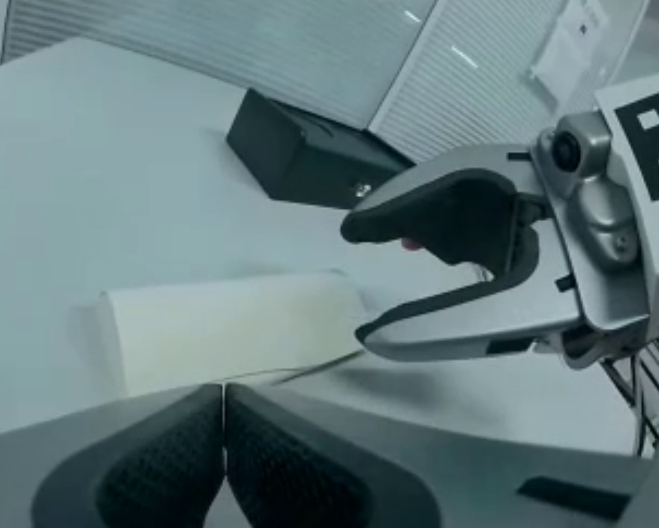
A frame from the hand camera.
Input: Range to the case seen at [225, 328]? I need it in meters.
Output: It's about 0.166 meters away.
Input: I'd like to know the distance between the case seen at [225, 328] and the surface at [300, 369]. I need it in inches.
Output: Close to 2.0 inches.
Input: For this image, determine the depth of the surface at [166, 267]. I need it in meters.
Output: I'd say 0.201 meters.
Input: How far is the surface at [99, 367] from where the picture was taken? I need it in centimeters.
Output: The camera is 13.0 centimeters from the surface at [99, 367].
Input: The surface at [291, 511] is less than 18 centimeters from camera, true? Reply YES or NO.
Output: YES
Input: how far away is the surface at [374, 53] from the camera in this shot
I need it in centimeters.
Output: I'd estimate 89.5 centimeters.
